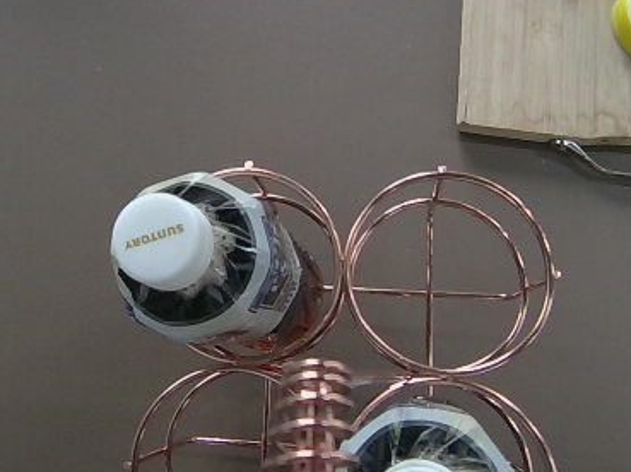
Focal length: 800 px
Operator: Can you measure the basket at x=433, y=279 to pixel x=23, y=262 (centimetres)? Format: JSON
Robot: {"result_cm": 25.4}
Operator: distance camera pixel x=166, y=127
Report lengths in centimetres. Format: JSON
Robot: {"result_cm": 50.5}
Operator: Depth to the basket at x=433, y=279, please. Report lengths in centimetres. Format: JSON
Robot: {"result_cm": 50.8}
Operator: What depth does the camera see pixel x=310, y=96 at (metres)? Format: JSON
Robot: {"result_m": 0.521}
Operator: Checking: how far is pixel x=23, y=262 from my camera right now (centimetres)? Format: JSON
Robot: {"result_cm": 47.8}
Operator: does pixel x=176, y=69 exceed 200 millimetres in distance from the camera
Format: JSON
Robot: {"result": true}
